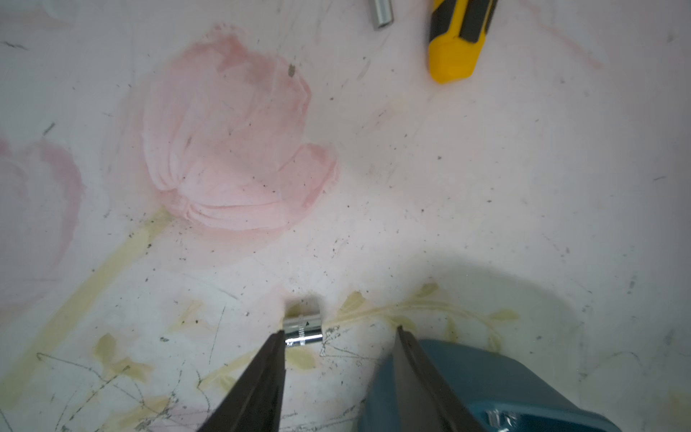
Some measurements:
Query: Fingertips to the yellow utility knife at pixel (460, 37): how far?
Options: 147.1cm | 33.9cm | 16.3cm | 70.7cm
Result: 16.3cm
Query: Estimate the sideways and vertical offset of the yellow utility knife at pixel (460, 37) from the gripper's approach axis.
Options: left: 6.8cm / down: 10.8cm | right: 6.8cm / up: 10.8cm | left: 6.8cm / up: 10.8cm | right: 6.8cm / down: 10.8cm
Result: right: 6.8cm / up: 10.8cm
